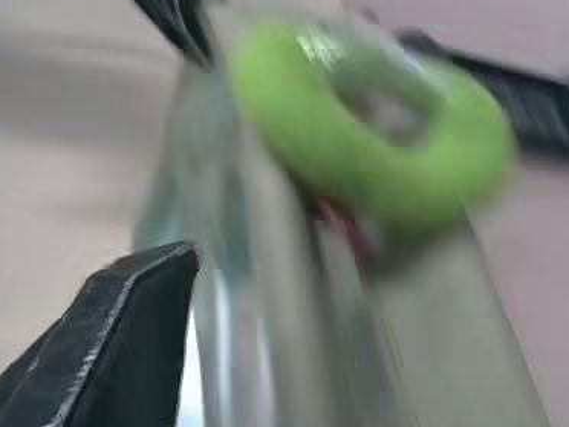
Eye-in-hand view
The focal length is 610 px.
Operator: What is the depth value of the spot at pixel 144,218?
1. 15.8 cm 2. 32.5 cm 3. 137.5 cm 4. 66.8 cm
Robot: 2.
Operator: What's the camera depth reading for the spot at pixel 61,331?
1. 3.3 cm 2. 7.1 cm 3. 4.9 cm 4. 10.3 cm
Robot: 2.
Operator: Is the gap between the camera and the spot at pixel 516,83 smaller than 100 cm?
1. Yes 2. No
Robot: 1.
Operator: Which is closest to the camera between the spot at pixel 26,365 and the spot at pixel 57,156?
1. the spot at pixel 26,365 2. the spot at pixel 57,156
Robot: 1.
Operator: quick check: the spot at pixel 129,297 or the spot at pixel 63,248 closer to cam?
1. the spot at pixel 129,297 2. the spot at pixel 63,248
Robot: 1.
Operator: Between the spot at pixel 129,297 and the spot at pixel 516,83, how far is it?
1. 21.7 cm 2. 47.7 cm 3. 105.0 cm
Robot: 2.
